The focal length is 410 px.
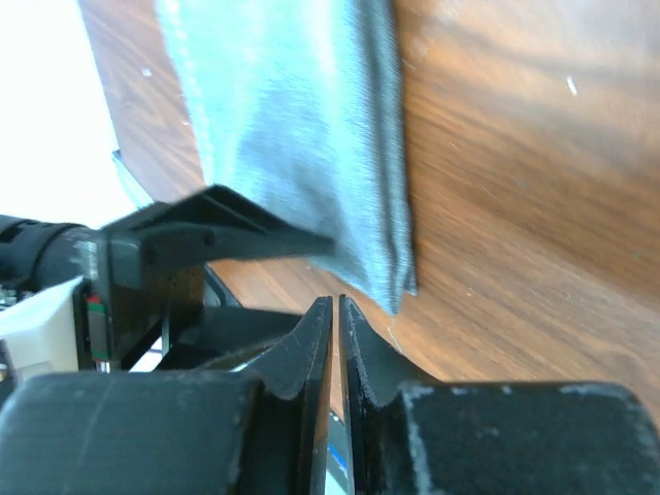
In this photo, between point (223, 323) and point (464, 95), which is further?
point (223, 323)

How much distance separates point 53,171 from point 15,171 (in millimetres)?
48

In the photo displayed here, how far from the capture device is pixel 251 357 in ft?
0.752

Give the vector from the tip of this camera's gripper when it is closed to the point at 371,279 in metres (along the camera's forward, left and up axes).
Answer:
(0.072, -0.020, 0.004)

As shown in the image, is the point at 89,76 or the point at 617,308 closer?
the point at 617,308

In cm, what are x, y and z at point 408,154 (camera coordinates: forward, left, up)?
(18.9, -3.3, 4.7)

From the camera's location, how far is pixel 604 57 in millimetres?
117

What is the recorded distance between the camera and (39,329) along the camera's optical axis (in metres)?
0.147

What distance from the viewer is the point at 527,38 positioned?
0.131m

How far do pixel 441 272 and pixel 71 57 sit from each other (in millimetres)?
648

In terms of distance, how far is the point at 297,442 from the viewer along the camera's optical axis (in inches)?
2.06

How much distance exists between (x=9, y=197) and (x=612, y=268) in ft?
2.610

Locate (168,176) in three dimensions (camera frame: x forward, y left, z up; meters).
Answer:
(0.509, 0.214, 0.097)

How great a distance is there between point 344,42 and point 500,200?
0.092 meters

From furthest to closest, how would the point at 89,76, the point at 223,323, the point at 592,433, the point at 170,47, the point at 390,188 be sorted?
the point at 89,76
the point at 170,47
the point at 223,323
the point at 390,188
the point at 592,433

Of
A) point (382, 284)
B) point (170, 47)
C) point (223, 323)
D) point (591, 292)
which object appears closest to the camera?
point (591, 292)

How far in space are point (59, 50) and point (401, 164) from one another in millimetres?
621

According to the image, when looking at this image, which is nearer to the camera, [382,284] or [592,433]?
[592,433]

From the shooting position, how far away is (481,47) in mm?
143

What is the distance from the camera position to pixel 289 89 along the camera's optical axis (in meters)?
0.240

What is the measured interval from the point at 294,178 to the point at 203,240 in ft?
0.319

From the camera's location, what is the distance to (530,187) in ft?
0.493

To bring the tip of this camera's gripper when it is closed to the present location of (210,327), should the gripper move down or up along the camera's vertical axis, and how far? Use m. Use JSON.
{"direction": "down", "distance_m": 0.026}

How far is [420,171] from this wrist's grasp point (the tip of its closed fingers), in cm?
7.9

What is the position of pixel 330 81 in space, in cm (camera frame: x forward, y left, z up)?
(18.9, 0.4, 8.0)

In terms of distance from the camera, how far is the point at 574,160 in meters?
0.134

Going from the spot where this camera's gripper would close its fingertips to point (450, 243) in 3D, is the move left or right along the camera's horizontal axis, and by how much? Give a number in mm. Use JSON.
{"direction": "right", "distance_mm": 54}
